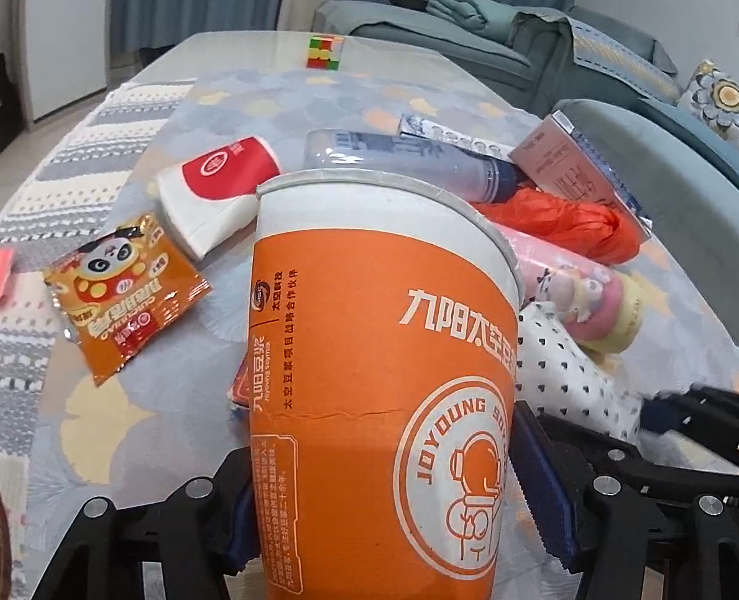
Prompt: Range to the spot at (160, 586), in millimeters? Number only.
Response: 94

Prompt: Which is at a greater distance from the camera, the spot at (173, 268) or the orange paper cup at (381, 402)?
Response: spot at (173, 268)

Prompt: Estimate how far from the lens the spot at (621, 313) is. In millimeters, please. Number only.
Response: 181

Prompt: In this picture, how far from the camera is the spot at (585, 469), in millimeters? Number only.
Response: 78

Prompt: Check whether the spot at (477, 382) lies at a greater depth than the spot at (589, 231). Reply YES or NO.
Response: NO

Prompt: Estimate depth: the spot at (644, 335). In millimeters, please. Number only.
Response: 235

